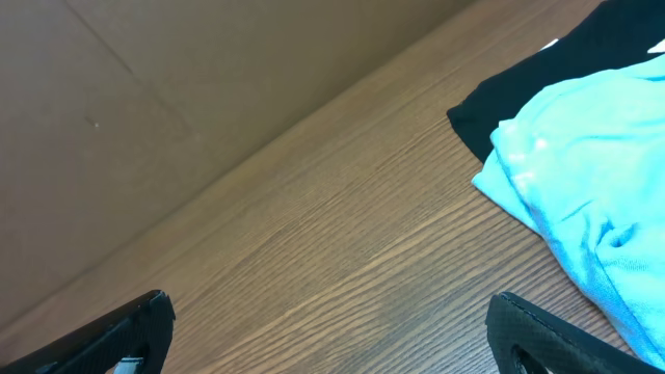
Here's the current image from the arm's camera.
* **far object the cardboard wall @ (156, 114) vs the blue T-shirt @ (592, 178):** cardboard wall
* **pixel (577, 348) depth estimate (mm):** 62
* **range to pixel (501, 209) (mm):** 274
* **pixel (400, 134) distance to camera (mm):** 425
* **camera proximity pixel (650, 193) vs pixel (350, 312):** pixel (650, 193)
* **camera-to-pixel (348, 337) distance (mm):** 266
